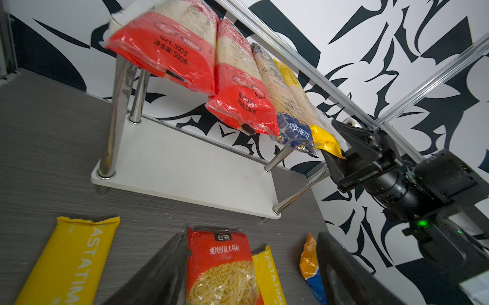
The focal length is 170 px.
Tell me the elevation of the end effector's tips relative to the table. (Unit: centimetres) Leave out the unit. 35.3
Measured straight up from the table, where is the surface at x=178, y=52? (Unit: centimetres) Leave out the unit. 37.0
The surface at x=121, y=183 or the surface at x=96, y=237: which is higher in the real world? surface at x=121, y=183
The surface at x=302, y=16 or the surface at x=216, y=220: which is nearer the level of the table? surface at x=216, y=220
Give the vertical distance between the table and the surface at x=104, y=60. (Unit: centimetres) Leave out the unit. 11.3
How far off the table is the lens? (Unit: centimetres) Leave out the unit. 43.5
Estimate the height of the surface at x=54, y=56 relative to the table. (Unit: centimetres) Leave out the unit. 6.4
